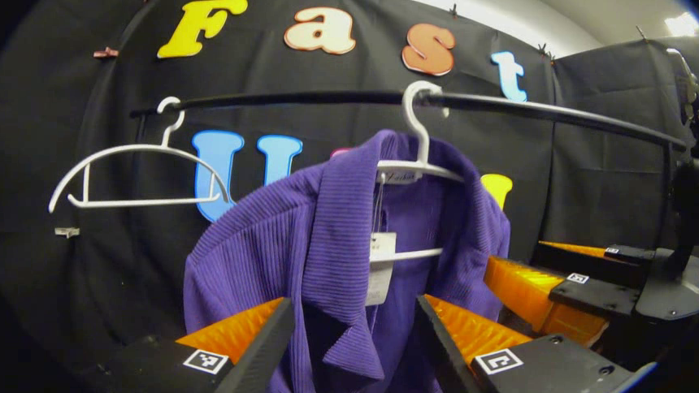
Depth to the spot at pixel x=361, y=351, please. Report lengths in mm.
~187 millimeters
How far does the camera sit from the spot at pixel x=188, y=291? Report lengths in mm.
~158 millimeters
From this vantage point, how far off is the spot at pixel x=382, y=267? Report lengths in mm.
~247 millimeters
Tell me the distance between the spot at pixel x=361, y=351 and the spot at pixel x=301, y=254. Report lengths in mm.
~111 millimeters
